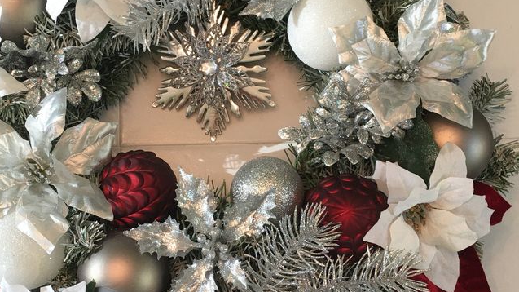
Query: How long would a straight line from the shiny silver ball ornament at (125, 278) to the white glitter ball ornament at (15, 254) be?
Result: Approximately 98 millimetres.
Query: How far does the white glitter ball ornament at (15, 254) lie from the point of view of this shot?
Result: Somewhere near 754 millimetres.
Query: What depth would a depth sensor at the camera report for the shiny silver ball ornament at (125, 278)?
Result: I'd estimate 764 millimetres.
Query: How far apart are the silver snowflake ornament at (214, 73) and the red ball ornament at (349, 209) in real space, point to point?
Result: Roughly 194 millimetres in a straight line.
